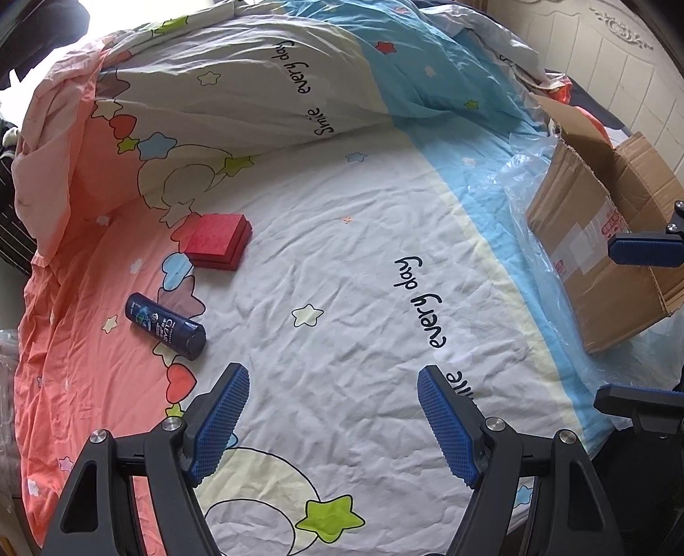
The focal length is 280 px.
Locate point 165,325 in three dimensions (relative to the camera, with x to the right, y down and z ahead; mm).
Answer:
(-195, 50, 261)

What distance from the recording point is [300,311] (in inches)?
11.57

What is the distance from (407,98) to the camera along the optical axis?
0.405 meters

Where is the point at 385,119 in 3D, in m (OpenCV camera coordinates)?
(0.080, -0.285, 0.441)

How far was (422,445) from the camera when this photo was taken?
0.730 ft

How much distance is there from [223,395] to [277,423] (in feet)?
0.600

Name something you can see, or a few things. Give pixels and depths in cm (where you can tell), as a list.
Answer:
- white headboard [622,63]
- dark blue bottle [165,325]: 26.1 cm
- folded duvet [253,91]: 33.2 cm
- open cardboard box [600,257]
- flat red box [217,241]: 30.7 cm

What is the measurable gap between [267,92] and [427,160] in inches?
10.67

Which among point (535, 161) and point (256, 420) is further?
point (535, 161)

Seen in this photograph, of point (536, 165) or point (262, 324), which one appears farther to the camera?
point (536, 165)

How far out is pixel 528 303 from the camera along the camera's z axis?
283 mm

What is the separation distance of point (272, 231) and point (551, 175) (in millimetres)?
373

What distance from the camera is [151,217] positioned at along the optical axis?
38.4 cm

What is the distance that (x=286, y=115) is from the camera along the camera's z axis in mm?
373

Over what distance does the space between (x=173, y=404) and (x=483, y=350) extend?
343mm

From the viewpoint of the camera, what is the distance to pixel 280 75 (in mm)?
330

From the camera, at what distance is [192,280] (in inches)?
12.60

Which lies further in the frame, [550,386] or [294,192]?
[294,192]
